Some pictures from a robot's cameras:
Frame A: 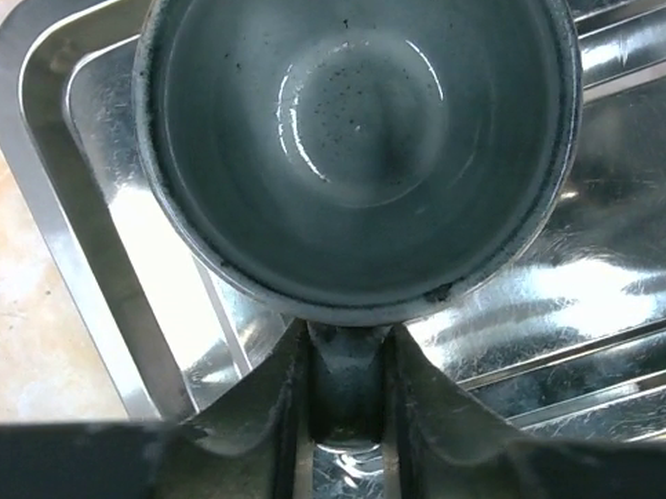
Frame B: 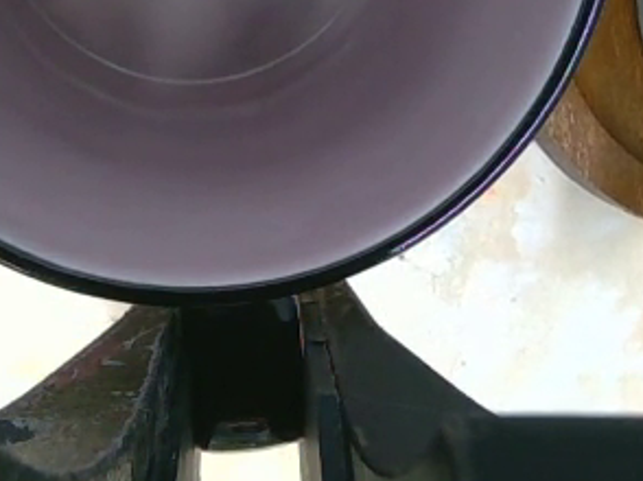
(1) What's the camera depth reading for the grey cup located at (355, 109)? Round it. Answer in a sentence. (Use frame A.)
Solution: The grey cup located at (355, 109) sits about 6 in away.
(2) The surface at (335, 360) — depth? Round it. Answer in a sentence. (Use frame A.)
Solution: I'd estimate 5 in.
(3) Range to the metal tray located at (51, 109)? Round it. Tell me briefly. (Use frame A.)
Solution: Maybe 7 in.
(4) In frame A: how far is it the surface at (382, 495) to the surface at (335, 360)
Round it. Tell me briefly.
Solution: Close to 4 in.
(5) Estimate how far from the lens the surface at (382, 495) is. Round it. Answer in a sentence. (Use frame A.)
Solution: It's about 8 in away.
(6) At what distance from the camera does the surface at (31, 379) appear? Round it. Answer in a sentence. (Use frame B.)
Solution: It's 7 in away.
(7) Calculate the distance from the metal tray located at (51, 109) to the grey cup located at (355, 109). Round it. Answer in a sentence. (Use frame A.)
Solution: They're about 4 in apart.
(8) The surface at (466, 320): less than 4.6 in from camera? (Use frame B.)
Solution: no
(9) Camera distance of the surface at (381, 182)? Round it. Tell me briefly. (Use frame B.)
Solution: Depth: 4 in.
